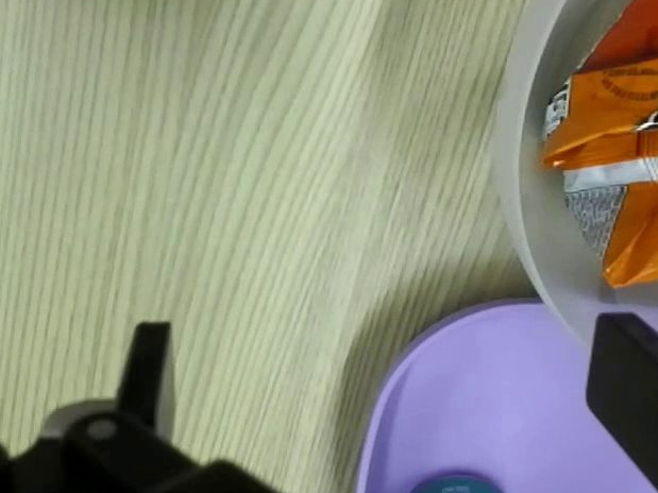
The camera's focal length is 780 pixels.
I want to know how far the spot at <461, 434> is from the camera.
374 millimeters
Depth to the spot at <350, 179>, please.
331 millimeters
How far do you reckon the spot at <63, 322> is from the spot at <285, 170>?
120 millimeters
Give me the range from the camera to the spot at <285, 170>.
326 millimeters
